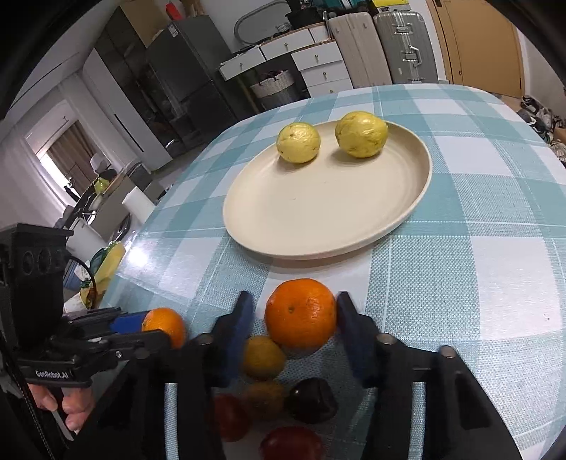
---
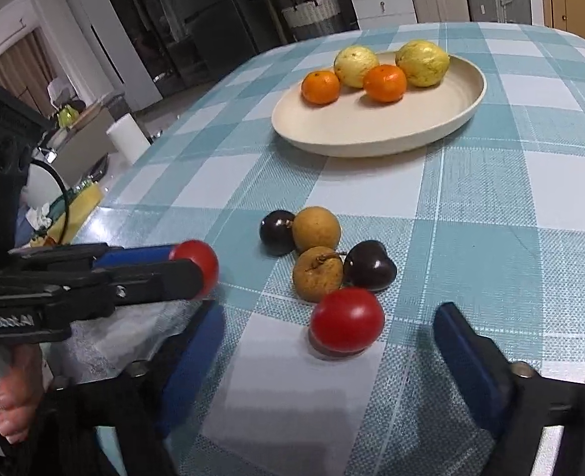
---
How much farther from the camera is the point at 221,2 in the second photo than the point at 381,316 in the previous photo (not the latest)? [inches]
55.5 in.
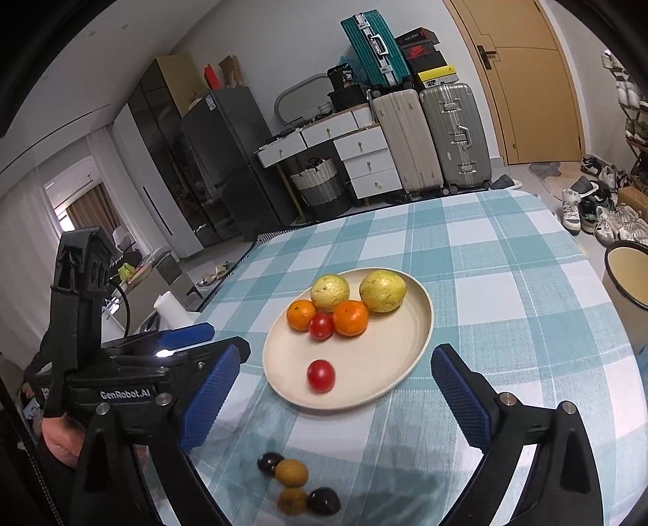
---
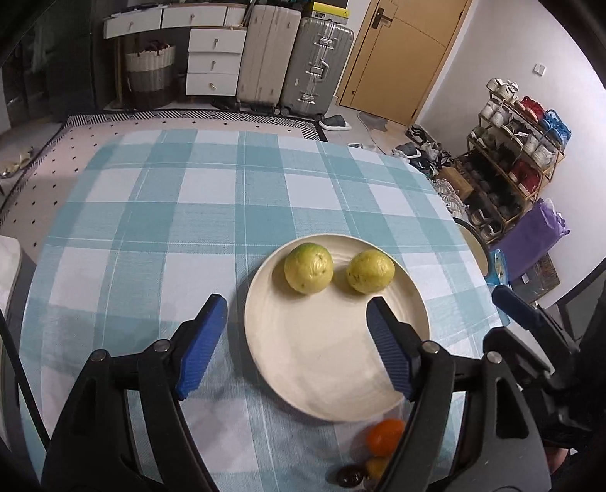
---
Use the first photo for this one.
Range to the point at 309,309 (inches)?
4.1 in.
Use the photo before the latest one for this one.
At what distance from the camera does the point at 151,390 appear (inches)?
3.7 in.
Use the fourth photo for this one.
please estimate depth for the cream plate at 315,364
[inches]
7.8 in.
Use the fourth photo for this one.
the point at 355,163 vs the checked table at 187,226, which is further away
The point at 355,163.
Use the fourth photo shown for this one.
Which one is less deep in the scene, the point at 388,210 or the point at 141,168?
The point at 141,168.
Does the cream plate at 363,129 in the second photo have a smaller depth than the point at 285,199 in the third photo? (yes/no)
Yes.
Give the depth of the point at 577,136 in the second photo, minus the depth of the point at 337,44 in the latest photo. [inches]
-35.2 in.
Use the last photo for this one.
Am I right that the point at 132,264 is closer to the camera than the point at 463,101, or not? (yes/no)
Yes.
